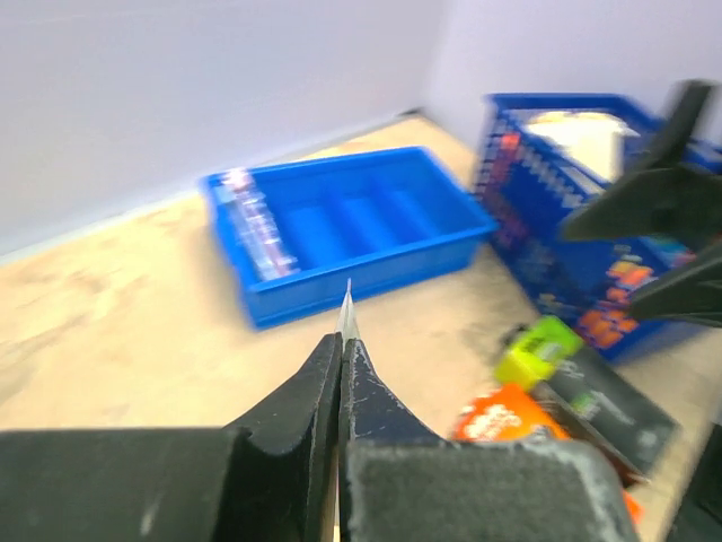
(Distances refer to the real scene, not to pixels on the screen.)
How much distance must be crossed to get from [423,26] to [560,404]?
711mm

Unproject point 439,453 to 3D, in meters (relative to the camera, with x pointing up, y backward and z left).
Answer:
(-0.013, -0.033, -0.005)

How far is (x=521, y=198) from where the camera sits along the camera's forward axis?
597 mm

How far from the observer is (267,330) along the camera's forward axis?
1.716 feet

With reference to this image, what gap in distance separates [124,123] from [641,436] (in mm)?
700

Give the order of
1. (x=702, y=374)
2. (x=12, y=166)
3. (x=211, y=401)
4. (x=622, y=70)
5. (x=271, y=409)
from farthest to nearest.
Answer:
(x=622, y=70) > (x=702, y=374) > (x=12, y=166) > (x=211, y=401) > (x=271, y=409)

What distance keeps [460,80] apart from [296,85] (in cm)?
37.7

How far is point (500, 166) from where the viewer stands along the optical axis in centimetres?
62.3

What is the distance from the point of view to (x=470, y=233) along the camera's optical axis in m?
0.580

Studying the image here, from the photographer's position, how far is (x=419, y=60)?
880 mm

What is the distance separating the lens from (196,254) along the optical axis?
0.576 metres

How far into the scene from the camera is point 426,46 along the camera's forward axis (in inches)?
34.21

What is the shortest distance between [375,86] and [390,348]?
54.0 centimetres

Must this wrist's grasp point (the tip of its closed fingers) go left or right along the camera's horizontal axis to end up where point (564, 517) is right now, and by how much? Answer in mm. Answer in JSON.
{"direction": "right", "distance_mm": 22}

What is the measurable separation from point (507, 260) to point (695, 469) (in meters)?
0.339

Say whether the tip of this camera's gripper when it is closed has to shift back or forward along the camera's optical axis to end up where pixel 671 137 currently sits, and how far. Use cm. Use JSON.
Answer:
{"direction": "forward", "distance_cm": 12.6}

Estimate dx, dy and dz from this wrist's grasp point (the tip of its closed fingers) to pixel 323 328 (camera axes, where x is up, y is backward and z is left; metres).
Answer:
(-0.041, -0.392, 0.047)

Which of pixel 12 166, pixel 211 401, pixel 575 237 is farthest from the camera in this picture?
pixel 12 166

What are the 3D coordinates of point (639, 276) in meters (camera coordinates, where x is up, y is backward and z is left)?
(-0.002, -0.455, -0.283)

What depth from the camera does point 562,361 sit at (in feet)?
1.671

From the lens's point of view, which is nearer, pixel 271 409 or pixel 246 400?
pixel 271 409

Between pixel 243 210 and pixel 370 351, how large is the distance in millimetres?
234

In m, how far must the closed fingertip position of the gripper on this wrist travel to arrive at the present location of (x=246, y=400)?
0.353

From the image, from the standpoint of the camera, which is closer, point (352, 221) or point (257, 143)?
point (352, 221)

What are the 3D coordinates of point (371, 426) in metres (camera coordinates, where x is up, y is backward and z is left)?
(-0.026, -0.076, -0.001)

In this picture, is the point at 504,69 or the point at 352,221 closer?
the point at 352,221

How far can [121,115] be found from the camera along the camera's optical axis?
535 mm
